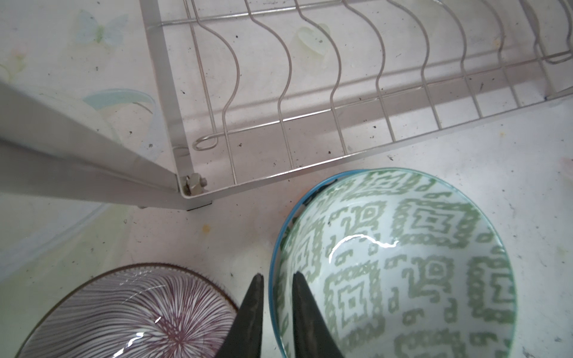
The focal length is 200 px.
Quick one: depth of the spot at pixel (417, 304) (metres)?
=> 0.126
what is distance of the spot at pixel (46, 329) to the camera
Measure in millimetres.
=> 93
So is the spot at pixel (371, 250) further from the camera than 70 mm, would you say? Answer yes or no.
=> yes
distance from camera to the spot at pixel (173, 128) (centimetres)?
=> 17.0
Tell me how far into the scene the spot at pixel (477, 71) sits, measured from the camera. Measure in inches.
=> 8.4
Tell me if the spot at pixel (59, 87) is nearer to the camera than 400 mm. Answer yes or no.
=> yes
